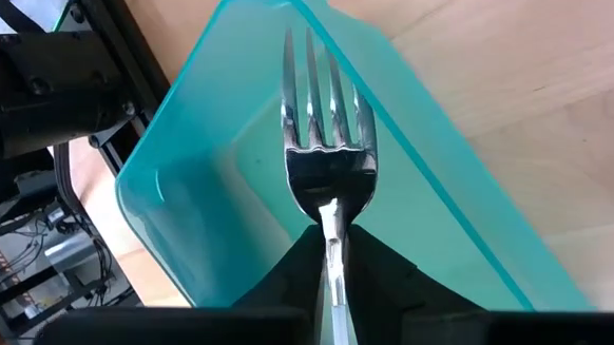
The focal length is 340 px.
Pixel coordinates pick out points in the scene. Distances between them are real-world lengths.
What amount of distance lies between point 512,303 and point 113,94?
219mm

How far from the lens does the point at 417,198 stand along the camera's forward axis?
0.155 meters

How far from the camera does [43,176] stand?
139.6 cm

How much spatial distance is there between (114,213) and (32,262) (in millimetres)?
2614

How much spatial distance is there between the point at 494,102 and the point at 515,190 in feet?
0.119

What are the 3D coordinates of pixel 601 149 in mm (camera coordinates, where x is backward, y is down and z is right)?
(-119, -8, 101)

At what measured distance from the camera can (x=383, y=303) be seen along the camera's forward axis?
6.7 centimetres

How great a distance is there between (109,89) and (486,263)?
199mm

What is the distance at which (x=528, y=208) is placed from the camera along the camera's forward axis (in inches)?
5.38

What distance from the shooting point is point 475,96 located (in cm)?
13.2

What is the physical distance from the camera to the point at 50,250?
6.771 ft

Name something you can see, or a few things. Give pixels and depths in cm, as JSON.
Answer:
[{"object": "silver-headed fork", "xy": [328, 155], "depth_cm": 9.8}, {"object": "open teal bin", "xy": [213, 165], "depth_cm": 19.1}]

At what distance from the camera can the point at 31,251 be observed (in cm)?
217.5

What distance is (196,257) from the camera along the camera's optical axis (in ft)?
0.553

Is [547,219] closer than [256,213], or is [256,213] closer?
[547,219]

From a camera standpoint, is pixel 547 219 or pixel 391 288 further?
pixel 547 219

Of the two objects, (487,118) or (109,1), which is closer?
(487,118)

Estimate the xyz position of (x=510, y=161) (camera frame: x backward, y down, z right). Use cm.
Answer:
(-13.4, -0.4, 7.9)
